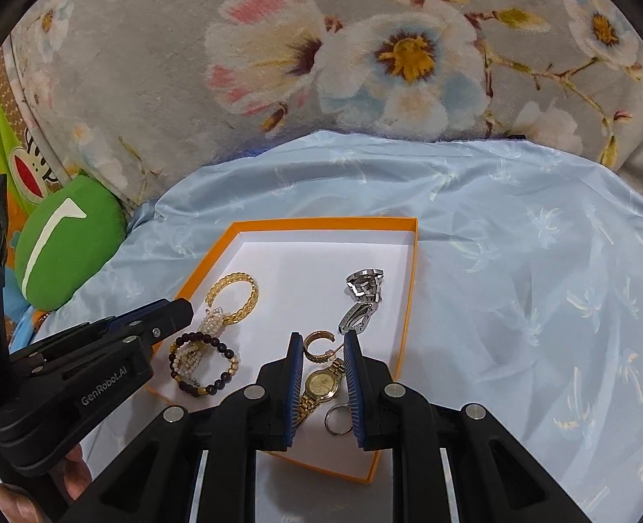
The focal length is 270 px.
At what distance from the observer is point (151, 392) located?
0.186 m

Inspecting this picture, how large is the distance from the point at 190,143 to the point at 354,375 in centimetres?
43.3

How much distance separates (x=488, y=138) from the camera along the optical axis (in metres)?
0.296

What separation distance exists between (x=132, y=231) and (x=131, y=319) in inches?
20.67

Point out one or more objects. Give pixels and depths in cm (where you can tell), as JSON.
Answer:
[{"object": "gold watch", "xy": [319, 385], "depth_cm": 16.2}, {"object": "thin silver ring", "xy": [338, 421]}, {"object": "chunky gold hoop", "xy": [317, 345]}]

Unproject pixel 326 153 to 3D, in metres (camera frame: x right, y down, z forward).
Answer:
(0.006, -0.120, 0.280)

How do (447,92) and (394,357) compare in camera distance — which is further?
(447,92)

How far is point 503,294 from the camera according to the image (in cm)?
17.1

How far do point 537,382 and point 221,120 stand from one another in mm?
462

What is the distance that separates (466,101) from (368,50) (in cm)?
13.8

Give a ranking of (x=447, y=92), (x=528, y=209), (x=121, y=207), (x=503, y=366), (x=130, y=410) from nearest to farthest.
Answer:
(x=503, y=366) → (x=130, y=410) → (x=528, y=209) → (x=447, y=92) → (x=121, y=207)

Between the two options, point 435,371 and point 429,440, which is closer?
point 429,440

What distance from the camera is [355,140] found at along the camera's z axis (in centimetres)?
30.0

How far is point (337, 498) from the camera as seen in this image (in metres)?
0.107

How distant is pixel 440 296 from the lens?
0.637 feet

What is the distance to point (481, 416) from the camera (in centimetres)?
5.8

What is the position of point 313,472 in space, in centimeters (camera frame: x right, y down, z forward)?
(-0.5, 12.6, 12.3)

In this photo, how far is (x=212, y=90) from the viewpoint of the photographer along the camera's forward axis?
29.4 cm
